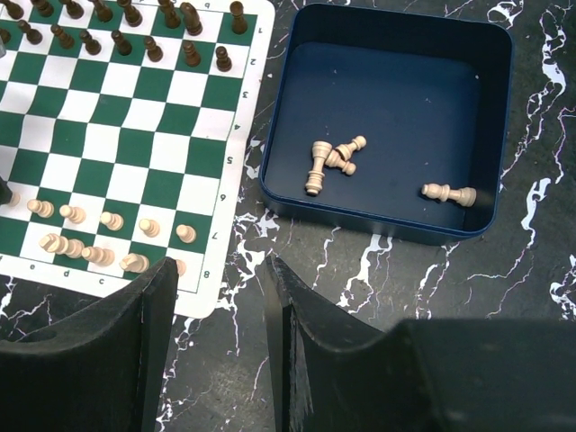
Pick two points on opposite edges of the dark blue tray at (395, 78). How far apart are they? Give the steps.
Real size ≈ 19.7 cm
Edge pixels: (275, 107), (504, 140)
Apparent size = √((504 − 275)² + (140 − 107)²) = 231 px
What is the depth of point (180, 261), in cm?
36.8
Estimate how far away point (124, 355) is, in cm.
8.2
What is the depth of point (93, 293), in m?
0.372
